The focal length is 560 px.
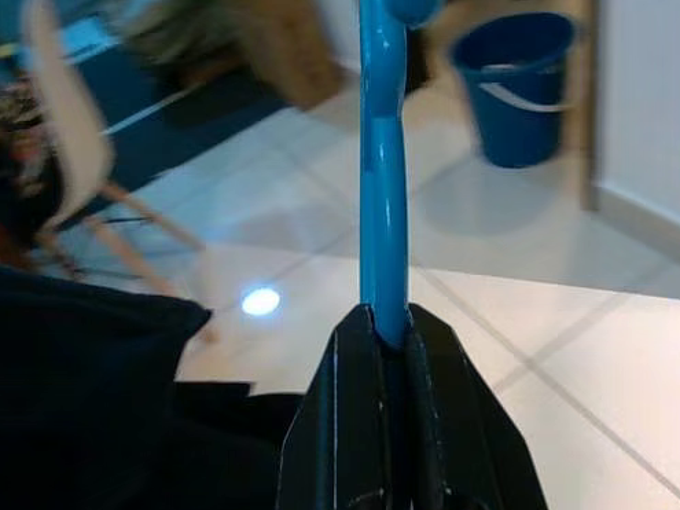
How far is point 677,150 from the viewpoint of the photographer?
0.91 m

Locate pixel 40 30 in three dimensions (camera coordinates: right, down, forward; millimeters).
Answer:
(-508, -380, 930)

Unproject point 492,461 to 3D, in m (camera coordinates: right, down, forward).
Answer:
(0.019, 0.026, 0.069)

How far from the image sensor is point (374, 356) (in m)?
0.08

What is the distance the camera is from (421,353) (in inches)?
3.21

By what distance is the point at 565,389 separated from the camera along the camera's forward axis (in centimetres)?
92.6

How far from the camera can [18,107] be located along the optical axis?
955 millimetres

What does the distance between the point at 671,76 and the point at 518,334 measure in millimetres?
491

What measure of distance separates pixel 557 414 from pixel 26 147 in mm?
991

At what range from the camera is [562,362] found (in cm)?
96.2

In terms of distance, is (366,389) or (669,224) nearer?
(366,389)

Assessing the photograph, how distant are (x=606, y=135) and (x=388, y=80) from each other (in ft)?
3.48

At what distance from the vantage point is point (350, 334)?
0.09 m

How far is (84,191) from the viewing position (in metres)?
1.02

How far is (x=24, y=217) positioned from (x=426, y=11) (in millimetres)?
997

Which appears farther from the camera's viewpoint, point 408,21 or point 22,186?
point 22,186

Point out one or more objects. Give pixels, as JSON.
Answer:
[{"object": "blue wire", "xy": [382, 184]}]
